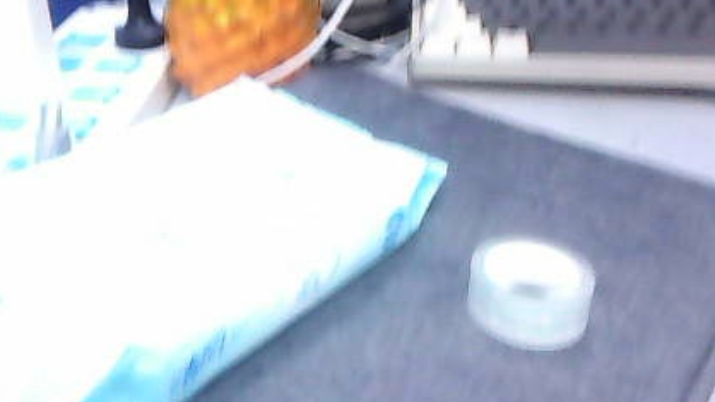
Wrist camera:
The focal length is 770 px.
If the tape roll were pushed directly away from the centre of the photo, which way would it move in the image, left or right?
right
Which direction should a lid resting on the blue-and-white wipes pack be shifted in the image to cover the tape roll instead, right or left?
right
To push the blue-and-white wipes pack off the farther of the photo's left and right edges, which side of it do I poke, left or right?
left
Which would use up more space in a suitcase: the blue-and-white wipes pack or the tape roll?
the blue-and-white wipes pack
If someone subtracted the length of the tape roll from the length of the blue-and-white wipes pack and got a negative number, did they make an error?
yes
